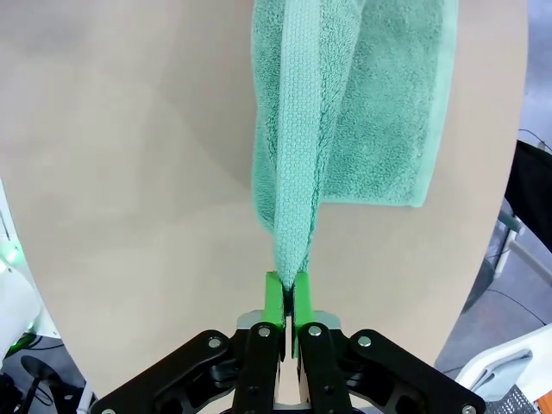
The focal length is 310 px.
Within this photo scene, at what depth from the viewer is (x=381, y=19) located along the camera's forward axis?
8.78 inches

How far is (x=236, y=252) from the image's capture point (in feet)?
1.019

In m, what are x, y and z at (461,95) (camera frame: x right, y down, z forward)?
(0.188, -0.117, 0.263)

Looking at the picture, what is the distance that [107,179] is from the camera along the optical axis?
26.5 cm

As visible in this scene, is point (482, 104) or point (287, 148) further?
point (482, 104)

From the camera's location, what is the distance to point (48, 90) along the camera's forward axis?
22.1cm

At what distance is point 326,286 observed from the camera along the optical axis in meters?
0.341

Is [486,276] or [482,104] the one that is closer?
[482,104]

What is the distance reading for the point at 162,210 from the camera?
28.4 centimetres

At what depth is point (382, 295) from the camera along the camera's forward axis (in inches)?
14.08

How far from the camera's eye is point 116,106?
0.239 m

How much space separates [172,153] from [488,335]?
252.6 centimetres

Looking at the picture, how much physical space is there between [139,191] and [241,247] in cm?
11.4

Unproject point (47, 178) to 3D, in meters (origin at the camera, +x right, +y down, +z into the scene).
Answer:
(-0.232, -0.032, 0.256)

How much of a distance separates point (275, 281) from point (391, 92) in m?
0.209

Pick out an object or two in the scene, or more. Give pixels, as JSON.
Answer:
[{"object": "towel", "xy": [345, 112]}]

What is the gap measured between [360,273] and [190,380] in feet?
0.930

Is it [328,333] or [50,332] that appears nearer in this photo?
[328,333]
